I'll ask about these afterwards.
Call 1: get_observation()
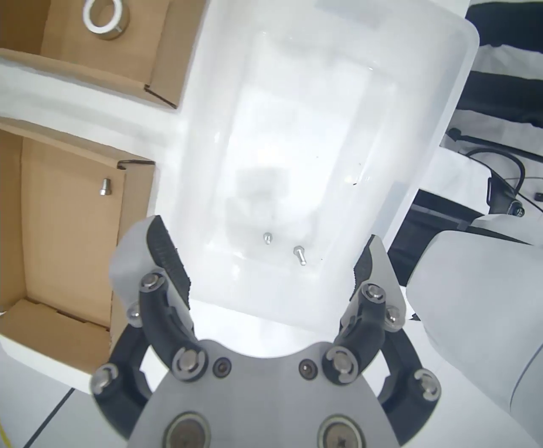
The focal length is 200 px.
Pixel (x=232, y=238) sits 0.284 m from the camera.
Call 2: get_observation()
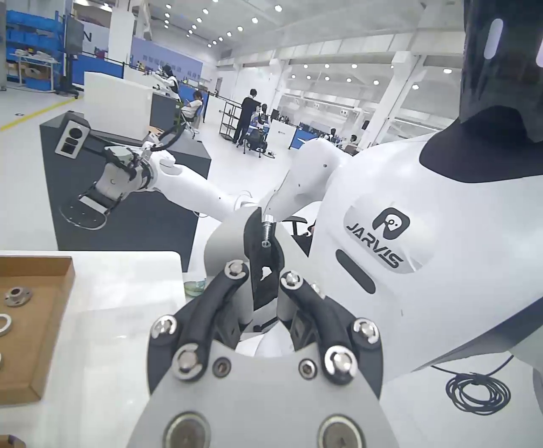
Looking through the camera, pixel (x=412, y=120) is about 4.621 m away.
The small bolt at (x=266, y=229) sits 0.122 m from the camera.
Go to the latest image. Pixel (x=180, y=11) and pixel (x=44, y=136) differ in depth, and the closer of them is pixel (x=44, y=136).
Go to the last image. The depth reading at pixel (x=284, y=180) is 0.492 m.
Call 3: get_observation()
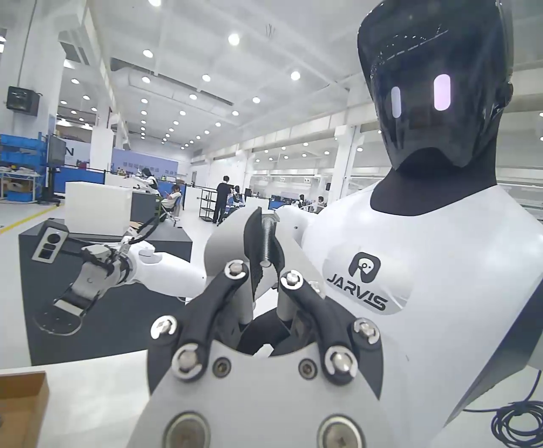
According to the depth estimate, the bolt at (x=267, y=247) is 0.122 m from the camera.
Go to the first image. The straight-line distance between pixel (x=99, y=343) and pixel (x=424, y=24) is 0.626 m.
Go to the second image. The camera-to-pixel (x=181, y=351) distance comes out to 0.059 m.
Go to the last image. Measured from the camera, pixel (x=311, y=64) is 3.879 m away.
